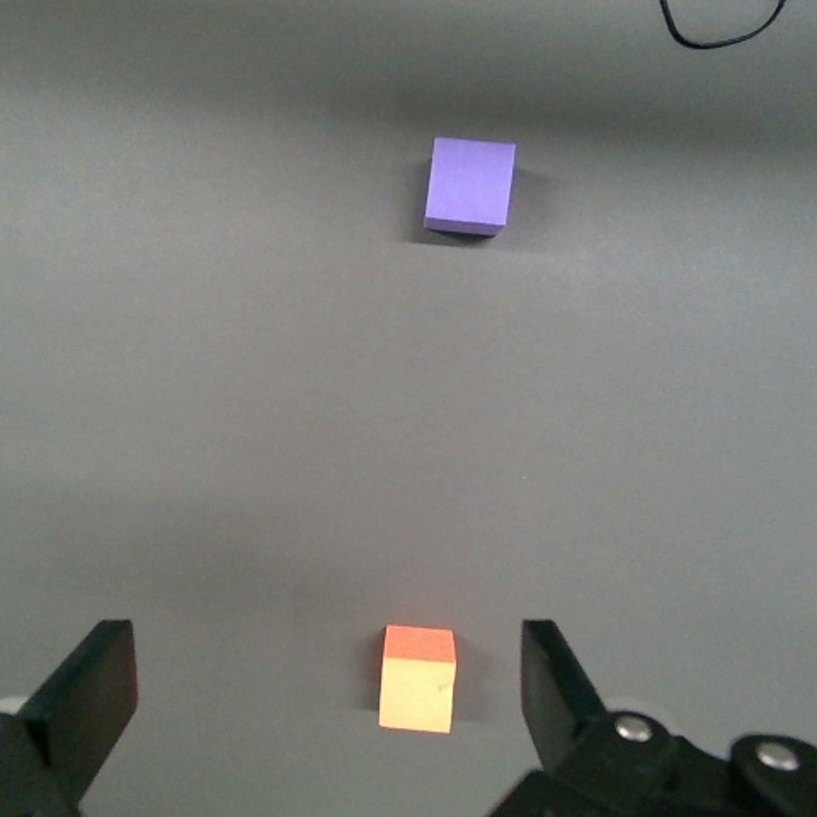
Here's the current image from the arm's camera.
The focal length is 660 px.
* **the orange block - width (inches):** 2.5
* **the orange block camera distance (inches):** 21.5
